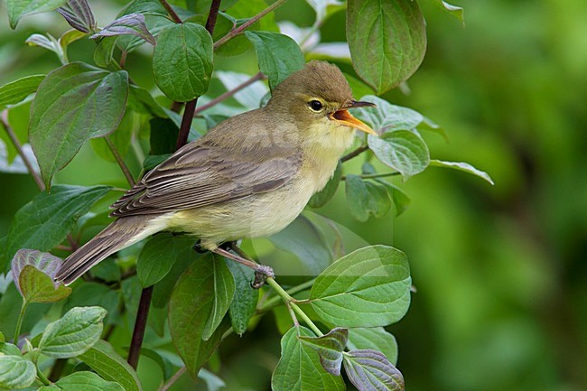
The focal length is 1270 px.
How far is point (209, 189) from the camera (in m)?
0.461
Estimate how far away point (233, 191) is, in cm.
46.3
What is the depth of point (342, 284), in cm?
39.1
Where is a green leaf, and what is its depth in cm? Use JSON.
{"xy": [74, 112], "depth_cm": 39.5}
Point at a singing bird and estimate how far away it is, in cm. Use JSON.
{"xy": [239, 172], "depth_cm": 46.7}
